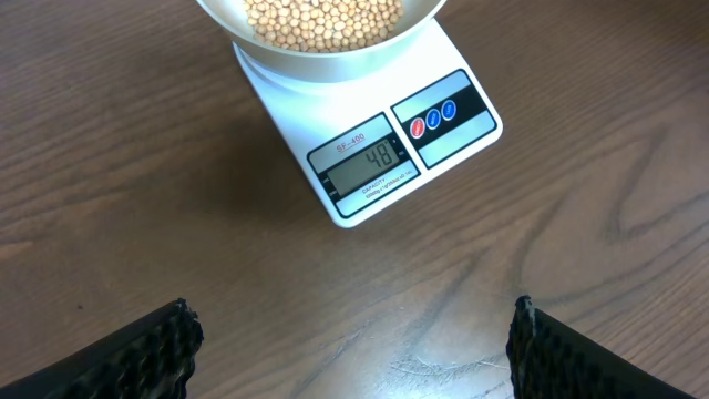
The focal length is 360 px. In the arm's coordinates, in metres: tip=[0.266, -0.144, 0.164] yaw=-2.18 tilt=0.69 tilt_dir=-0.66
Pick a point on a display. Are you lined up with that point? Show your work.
Display: at (378, 159)
Spot straight below the gripper: (345, 301)
Gap right in the image ≈ 0.022 m
Gap up in the image ≈ 0.103 m
Image right, in the arm's axes = (cos(yaw), sin(yaw)) = (cos(-2.18), sin(-2.18)) = (-0.572, -0.820)
Image up, in the arm's axes = (-sin(yaw), cos(yaw)) = (0.820, -0.572)
Move = gap right * image right + gap up * image up = 0.022 * (-0.572, -0.820) + 0.103 * (0.820, -0.572) = (0.072, -0.077) m
Goal = tip + move = (0.266, -0.144) + (0.072, -0.077) = (0.338, -0.221) m
Distance to move = sqrt(0.072^2 + (-0.077)^2) = 0.105 m
Lined up (within 0.02 m)? 0.105 >= 0.02, so no
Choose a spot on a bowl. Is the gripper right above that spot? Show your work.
Bowl: at (314, 67)
Spot straight below the gripper: (345, 301)
Gap right in the image ≈ -0.022 m
Gap up in the image ≈ 0.132 m
Image right, in the arm's axes = (cos(yaw), sin(yaw)) = (cos(-2.18), sin(-2.18)) = (-0.572, -0.820)
Image up, in the arm's axes = (-sin(yaw), cos(yaw)) = (0.820, -0.572)
Move = gap right * image right + gap up * image up = -0.022 * (-0.572, -0.820) + 0.132 * (0.820, -0.572) = (0.121, -0.057) m
Goal = tip + move = (0.266, -0.144) + (0.121, -0.057) = (0.387, -0.201) m
Distance to move = sqrt(0.121^2 + (-0.057)^2) = 0.134 m
Lined up (within 0.02 m)? 0.134 >= 0.02, so no
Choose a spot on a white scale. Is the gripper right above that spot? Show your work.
White scale: at (380, 129)
Spot straight below the gripper: (345, 301)
Gap right in the image ≈ 0.023 m
Gap up in the image ≈ 0.126 m
Image right, in the arm's axes = (cos(yaw), sin(yaw)) = (cos(-2.18), sin(-2.18)) = (-0.572, -0.820)
Image up, in the arm's axes = (-sin(yaw), cos(yaw)) = (0.820, -0.572)
Move = gap right * image right + gap up * image up = 0.023 * (-0.572, -0.820) + 0.126 * (0.820, -0.572) = (0.090, -0.091) m
Goal = tip + move = (0.266, -0.144) + (0.090, -0.091) = (0.356, -0.235) m
Distance to move = sqrt(0.090^2 + (-0.091)^2) = 0.128 m
Lined up (within 0.02 m)? 0.128 >= 0.02, so no
